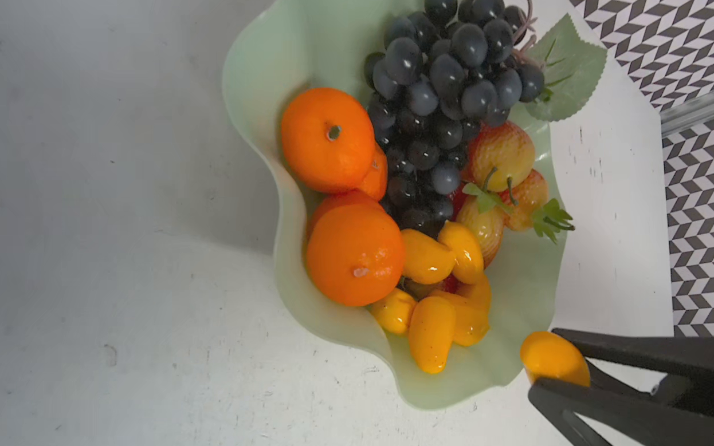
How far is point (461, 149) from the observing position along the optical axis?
0.763 ft

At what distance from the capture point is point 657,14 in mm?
502

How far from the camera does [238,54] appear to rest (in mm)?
157

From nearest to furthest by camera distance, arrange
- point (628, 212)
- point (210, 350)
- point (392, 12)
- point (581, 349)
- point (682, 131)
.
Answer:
point (581, 349) → point (210, 350) → point (392, 12) → point (628, 212) → point (682, 131)

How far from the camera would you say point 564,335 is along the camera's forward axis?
0.558 ft

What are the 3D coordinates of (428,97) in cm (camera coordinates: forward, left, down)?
(20.4, -3.9, -5.8)

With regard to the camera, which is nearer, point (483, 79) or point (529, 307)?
point (483, 79)

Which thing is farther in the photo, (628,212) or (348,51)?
(628,212)

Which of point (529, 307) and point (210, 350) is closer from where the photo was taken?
point (210, 350)

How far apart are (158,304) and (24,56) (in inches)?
3.74

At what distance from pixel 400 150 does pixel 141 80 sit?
0.404 feet

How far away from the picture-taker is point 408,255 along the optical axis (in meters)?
0.20

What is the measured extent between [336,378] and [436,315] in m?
0.07

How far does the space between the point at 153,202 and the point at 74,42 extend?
0.06m

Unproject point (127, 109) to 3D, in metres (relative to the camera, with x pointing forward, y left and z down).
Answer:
(0.188, 0.092, -0.041)

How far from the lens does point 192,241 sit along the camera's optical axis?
0.19 metres

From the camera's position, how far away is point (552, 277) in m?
0.25

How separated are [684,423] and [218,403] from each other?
192 millimetres

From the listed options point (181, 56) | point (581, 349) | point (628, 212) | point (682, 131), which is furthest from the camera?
point (682, 131)

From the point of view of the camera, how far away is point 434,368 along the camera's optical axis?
0.622 feet

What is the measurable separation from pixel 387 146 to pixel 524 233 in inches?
4.46

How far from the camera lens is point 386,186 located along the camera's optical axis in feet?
0.75

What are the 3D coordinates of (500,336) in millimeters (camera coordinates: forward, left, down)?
(233, -94, 69)
